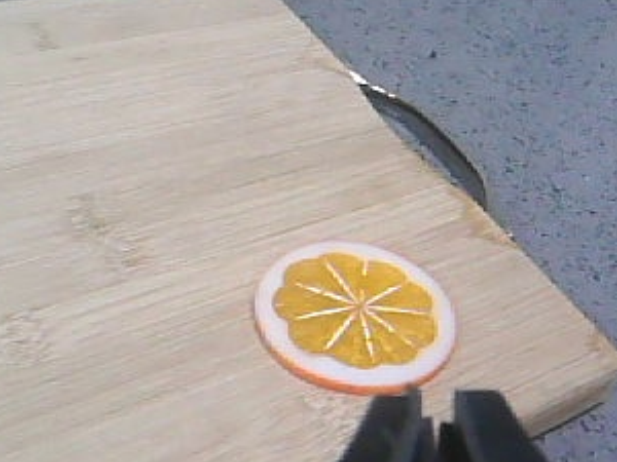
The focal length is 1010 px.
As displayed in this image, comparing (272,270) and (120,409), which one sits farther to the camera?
(272,270)

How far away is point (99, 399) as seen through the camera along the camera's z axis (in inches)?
10.64

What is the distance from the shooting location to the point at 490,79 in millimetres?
428

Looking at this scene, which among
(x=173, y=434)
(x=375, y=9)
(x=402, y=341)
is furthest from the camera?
(x=375, y=9)

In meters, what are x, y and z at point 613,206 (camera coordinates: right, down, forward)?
(0.116, -0.009, 0.375)

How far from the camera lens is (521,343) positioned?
0.296m

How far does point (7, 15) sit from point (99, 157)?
0.279 ft

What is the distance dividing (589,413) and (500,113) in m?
0.153

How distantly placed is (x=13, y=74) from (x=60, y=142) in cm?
3.9

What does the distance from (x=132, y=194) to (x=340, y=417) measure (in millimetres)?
102

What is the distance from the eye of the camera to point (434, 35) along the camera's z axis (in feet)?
1.473

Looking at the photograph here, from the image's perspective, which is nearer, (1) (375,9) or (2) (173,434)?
(2) (173,434)

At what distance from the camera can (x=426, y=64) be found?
16.96 inches

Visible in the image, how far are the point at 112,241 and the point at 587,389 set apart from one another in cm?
14.7

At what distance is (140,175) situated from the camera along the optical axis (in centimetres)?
33.1

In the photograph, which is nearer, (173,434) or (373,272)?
(173,434)

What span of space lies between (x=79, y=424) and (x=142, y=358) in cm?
2.5

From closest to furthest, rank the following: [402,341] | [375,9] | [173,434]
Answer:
1. [173,434]
2. [402,341]
3. [375,9]

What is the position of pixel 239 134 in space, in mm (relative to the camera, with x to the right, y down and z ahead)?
(-23, -33, 352)

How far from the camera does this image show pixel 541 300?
309mm

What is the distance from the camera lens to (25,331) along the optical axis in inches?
11.15

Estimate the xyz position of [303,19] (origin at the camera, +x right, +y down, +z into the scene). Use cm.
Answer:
(-0.2, -9.2, 44.3)

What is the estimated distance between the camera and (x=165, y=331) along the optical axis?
28.8cm
